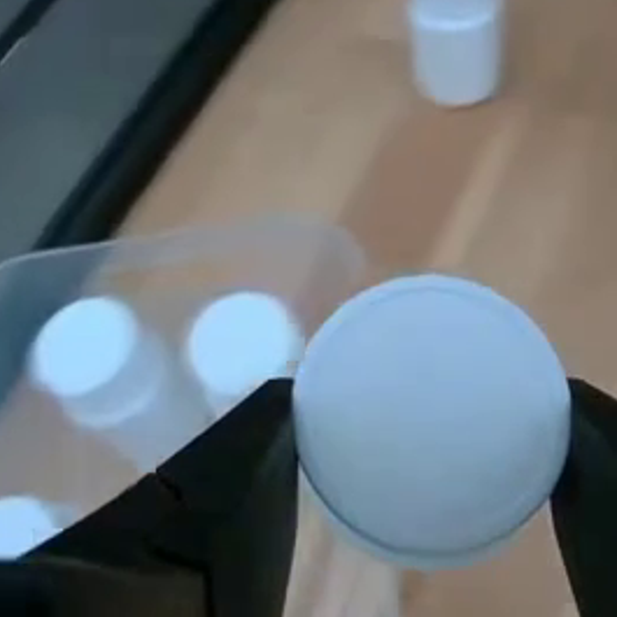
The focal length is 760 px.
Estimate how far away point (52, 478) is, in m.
0.299
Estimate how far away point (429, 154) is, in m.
0.349
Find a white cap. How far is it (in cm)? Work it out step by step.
Location: (429, 392)
Endpoints: (340, 311), (522, 523)
Size in pixels = √((522 - 340)² + (523 - 311)²) = 279 px
Actual size ≈ 3.4 cm
Depth = focal length × actual size / size in pixels = 760 × 3.4 / 279 = 9.3 cm
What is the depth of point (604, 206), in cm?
32.0
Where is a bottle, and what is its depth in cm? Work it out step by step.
Location: (455, 10)
Endpoints: (411, 20), (499, 16)
Size in pixels = √((499 - 411)² + (20 - 16)²) = 88 px
Actual size ≈ 3.7 cm
Depth = focal length × actual size / size in pixels = 760 × 3.7 / 88 = 32.0 cm
